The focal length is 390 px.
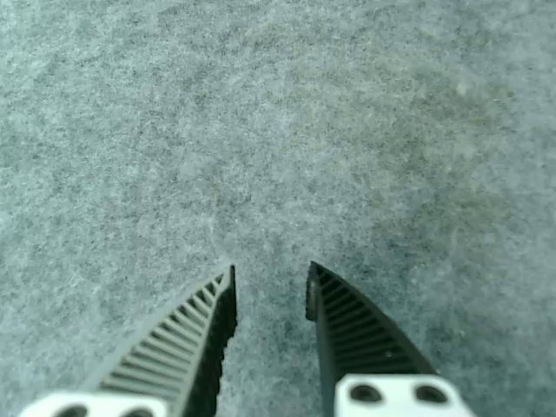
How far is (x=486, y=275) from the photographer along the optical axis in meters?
0.151

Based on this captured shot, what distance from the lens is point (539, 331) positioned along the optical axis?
14.6 centimetres

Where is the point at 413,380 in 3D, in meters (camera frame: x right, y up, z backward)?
(0.025, -0.030, -0.068)

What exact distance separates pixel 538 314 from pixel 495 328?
17 mm

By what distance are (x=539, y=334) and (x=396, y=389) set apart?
0.114 metres

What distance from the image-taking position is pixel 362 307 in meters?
0.095

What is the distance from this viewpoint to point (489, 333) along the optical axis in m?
0.147

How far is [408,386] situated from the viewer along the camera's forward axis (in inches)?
2.62

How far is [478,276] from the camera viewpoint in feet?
0.496

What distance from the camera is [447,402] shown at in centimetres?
6.5

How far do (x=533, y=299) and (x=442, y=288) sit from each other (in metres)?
0.033

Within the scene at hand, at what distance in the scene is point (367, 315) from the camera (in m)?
0.091

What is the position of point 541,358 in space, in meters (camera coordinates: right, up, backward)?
(0.100, -0.056, -0.144)

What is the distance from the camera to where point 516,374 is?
144 millimetres

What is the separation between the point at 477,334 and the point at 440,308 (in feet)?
0.052

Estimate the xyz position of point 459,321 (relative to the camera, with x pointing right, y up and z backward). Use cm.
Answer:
(7.1, -4.3, -14.8)
